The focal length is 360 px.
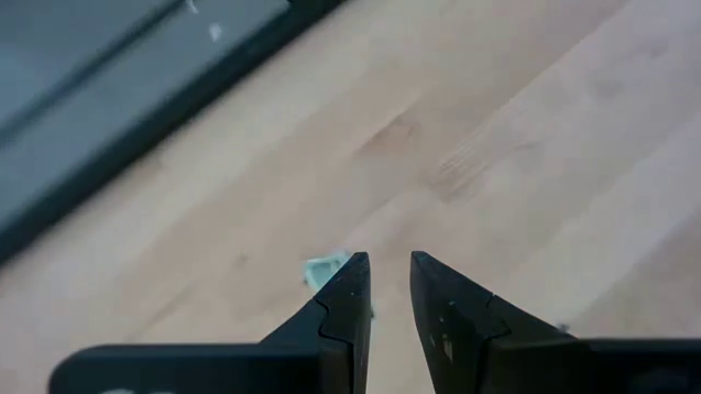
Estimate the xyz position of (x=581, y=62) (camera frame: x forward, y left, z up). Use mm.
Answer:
(275, -180, 105)

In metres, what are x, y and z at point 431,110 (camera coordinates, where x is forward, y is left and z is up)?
(0.282, -0.064, 0.068)

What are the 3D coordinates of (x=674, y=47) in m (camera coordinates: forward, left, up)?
(0.267, -0.246, 0.113)

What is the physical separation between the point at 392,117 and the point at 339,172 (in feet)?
0.201

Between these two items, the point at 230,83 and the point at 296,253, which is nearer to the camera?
the point at 296,253

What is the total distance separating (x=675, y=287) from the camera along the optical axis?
0.229 m

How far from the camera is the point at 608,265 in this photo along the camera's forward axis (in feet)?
0.779

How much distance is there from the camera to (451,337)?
7.2 centimetres

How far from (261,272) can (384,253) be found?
0.308 feet

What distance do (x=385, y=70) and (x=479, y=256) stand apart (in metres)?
0.166

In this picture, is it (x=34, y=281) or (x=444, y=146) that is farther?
(x=34, y=281)

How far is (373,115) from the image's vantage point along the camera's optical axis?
28.7 cm

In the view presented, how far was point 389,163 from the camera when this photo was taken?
276mm

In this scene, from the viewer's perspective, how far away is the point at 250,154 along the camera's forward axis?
11.59 inches

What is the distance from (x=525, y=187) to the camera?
25.8 cm

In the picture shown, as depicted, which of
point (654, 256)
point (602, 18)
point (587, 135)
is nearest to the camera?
point (654, 256)

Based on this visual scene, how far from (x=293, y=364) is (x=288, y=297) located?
0.237 metres

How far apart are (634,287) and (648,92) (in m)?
0.145

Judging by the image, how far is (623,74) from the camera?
26.8cm

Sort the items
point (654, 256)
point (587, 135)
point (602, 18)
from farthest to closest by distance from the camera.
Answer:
1. point (602, 18)
2. point (587, 135)
3. point (654, 256)

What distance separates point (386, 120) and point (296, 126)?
0.243 feet

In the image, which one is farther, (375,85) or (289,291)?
(375,85)

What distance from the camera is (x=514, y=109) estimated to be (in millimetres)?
273
